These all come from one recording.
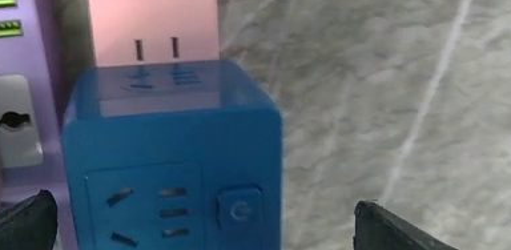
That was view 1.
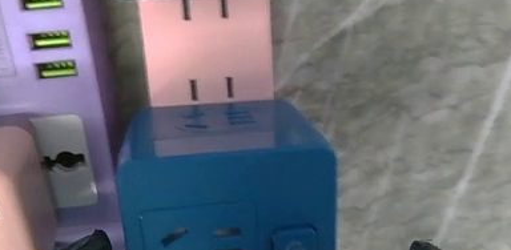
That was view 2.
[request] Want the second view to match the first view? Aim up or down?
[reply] down
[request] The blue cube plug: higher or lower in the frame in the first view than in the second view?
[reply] higher
